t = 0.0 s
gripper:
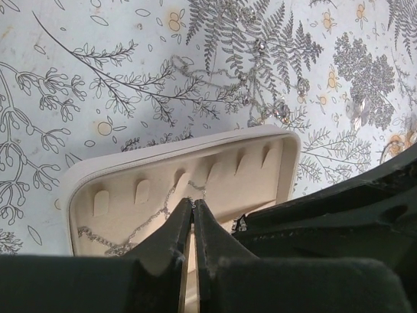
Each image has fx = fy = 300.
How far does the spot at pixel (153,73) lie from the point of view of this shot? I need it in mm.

Its depth is about 212 millimetres.

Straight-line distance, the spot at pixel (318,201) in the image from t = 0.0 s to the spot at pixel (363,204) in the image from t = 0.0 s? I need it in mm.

I'd say 20 millimetres.

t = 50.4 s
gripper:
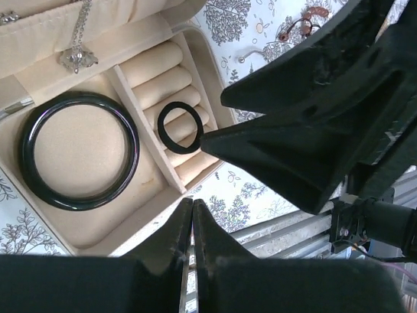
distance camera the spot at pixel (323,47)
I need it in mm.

166 millimetres.

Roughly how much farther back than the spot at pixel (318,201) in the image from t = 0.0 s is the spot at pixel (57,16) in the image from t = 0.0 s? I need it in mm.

The spot at pixel (57,16) in the image from t = 0.0 s sits 40 millimetres further back.

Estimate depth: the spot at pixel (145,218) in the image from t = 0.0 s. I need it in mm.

Close to 174 millimetres.

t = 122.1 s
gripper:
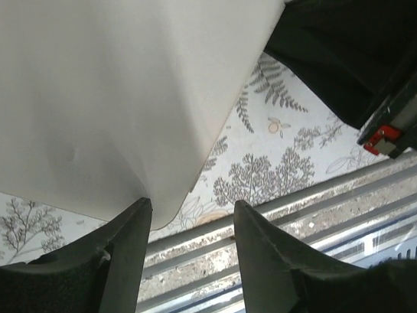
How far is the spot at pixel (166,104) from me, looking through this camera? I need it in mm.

The camera is 134 millimetres from the spot at pixel (166,104).

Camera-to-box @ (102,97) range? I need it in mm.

Estimated at 127 millimetres.

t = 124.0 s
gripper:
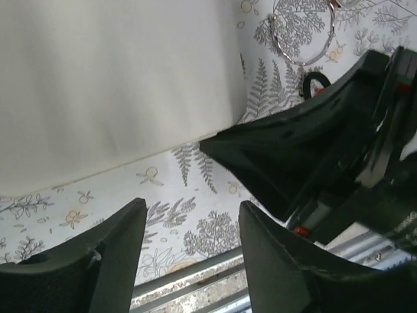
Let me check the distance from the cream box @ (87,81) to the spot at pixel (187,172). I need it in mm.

My estimate is 110 millimetres.

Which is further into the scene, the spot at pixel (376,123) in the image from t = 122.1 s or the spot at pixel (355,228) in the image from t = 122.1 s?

The spot at pixel (355,228) in the image from t = 122.1 s sits farther back.

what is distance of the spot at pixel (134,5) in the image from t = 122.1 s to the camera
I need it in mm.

Approximately 119 millimetres.

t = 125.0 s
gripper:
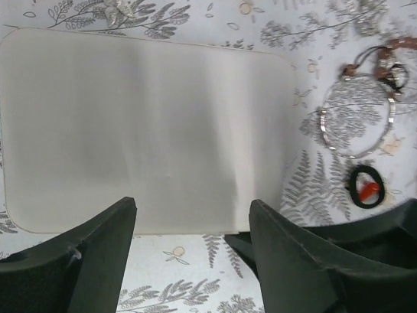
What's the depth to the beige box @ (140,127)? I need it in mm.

About 158 millimetres from the camera.

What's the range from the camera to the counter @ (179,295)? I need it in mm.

About 231 millimetres.

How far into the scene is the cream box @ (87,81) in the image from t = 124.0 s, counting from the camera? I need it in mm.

146 millimetres or so.

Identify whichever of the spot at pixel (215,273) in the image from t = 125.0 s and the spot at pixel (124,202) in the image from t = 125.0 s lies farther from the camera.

The spot at pixel (215,273) in the image from t = 125.0 s, by depth.

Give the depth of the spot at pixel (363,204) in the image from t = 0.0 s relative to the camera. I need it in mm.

Estimated at 125 millimetres.

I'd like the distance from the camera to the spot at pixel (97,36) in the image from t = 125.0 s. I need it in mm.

It's 151 millimetres away.

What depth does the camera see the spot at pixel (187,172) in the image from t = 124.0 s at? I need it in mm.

Estimated at 235 millimetres.

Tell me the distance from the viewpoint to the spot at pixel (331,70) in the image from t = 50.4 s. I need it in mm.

About 174 millimetres from the camera.

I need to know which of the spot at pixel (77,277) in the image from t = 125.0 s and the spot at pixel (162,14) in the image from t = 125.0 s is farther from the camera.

I'd go with the spot at pixel (162,14) in the image from t = 125.0 s.

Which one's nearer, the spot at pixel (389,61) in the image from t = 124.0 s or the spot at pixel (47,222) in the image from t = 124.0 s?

The spot at pixel (389,61) in the image from t = 124.0 s is closest.

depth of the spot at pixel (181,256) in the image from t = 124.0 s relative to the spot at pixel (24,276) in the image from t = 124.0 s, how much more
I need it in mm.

About 202 millimetres.

